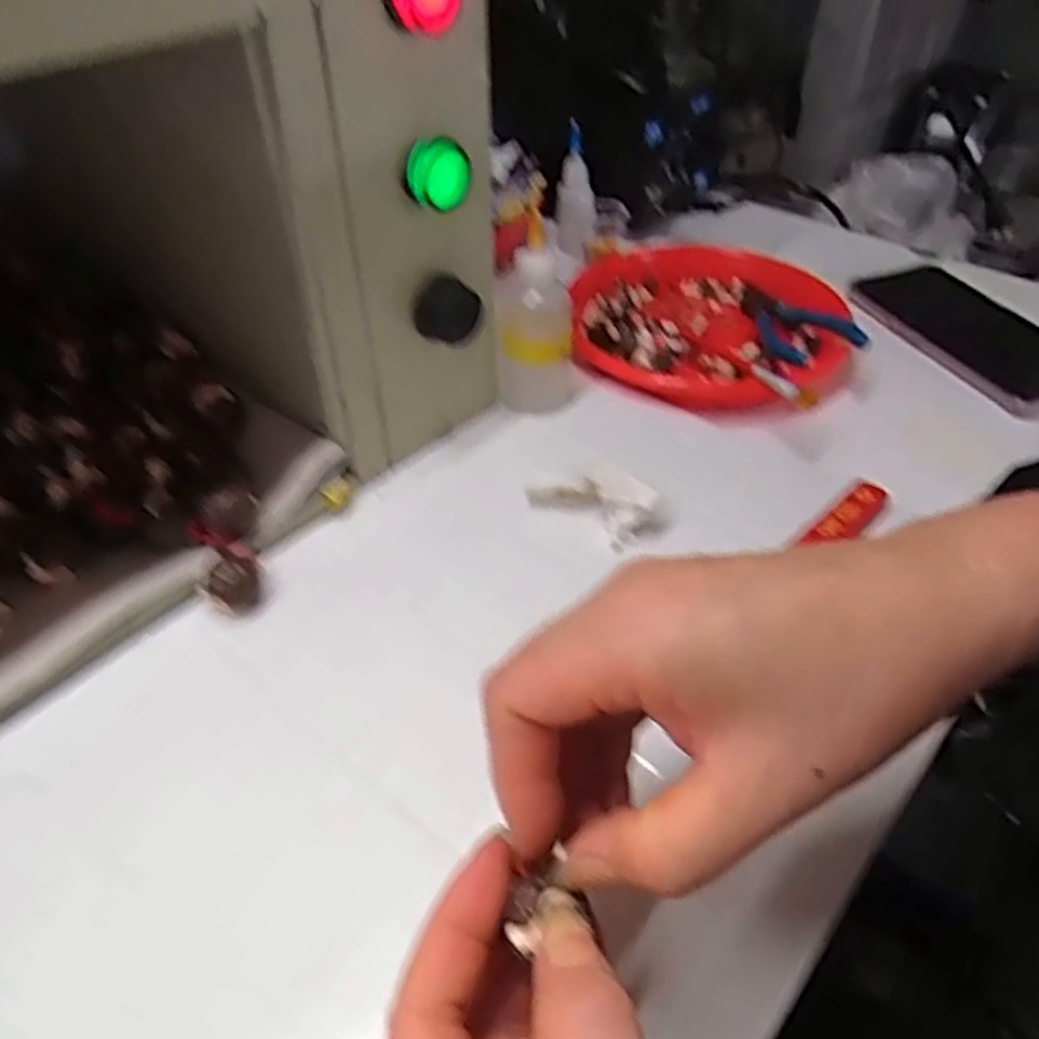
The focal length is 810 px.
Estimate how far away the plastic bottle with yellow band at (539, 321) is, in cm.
44.4
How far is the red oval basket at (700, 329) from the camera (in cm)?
51.9
